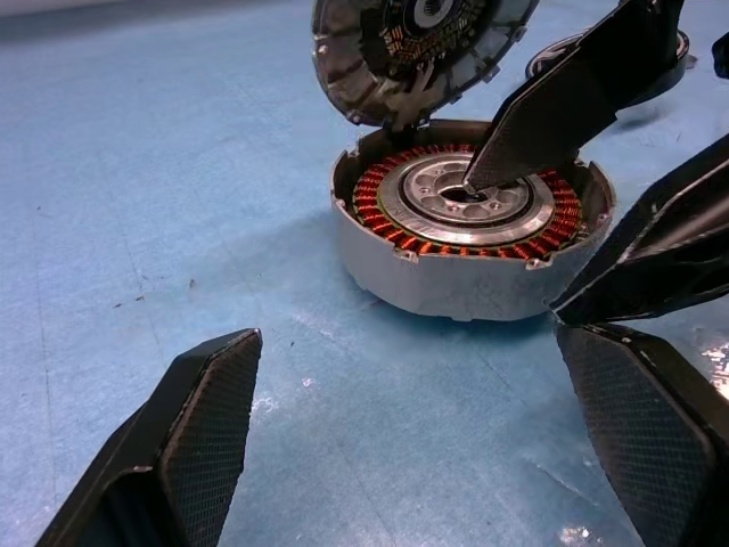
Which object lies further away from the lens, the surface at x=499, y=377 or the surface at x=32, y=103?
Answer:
the surface at x=32, y=103
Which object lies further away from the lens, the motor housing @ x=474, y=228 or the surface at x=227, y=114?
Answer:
the surface at x=227, y=114
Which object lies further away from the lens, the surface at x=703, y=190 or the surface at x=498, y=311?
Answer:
the surface at x=498, y=311
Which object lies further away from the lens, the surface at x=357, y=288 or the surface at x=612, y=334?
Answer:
the surface at x=357, y=288
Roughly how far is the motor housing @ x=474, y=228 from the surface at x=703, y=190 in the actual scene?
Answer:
0.07 meters
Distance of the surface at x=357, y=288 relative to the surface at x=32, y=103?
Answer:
0.26 meters
